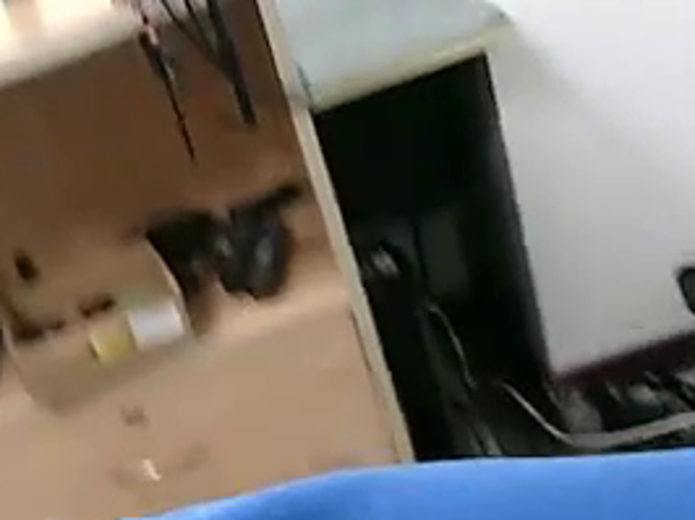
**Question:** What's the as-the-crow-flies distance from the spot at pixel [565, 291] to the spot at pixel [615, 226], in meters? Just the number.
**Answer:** 0.13

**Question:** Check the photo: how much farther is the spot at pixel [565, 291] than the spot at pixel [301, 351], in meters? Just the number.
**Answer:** 0.62

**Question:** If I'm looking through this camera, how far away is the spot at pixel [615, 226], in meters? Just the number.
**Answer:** 1.95

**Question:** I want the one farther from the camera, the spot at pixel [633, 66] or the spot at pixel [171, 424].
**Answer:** spot at pixel [633, 66]

